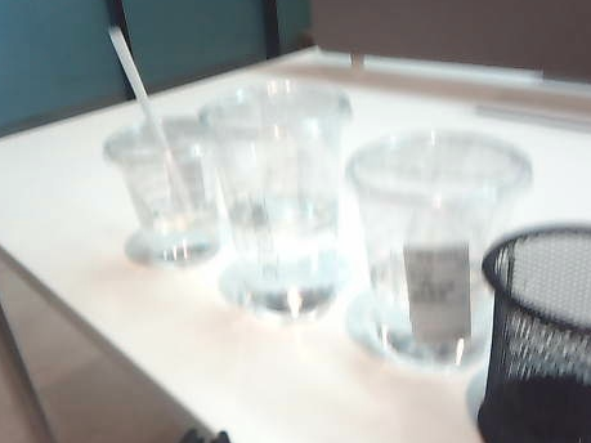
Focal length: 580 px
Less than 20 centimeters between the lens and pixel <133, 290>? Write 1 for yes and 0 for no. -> 0
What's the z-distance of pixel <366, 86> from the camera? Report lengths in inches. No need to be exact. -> 37 inches
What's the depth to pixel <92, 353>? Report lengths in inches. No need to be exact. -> 62 inches
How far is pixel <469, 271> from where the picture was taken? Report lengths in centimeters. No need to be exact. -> 31 centimeters
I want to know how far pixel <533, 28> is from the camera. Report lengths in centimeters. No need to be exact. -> 82 centimeters
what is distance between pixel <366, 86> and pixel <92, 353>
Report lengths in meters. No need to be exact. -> 1.09 meters
